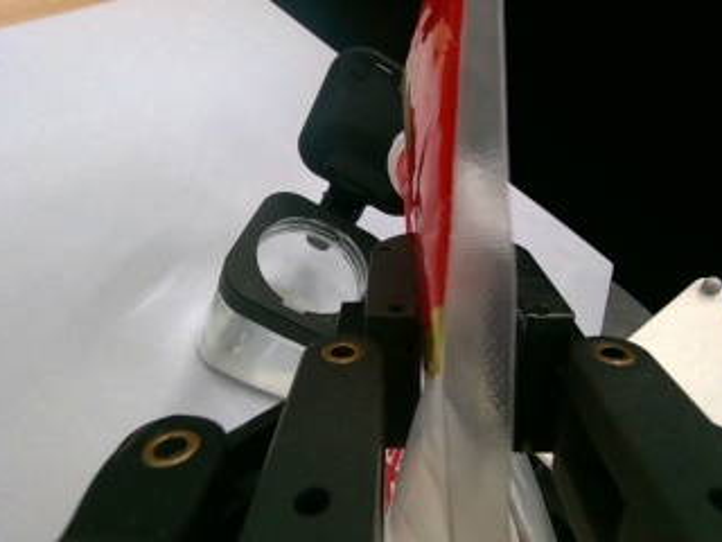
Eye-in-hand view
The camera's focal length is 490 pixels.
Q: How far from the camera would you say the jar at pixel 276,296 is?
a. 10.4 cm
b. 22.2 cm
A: b
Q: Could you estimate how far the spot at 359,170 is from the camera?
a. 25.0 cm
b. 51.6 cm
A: a
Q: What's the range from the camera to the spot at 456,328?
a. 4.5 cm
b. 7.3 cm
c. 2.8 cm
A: b
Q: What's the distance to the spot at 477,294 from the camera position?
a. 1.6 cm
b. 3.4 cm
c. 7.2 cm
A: c
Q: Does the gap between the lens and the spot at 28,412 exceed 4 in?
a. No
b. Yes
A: b
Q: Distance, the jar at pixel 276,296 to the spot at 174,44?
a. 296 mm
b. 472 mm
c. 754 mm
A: a
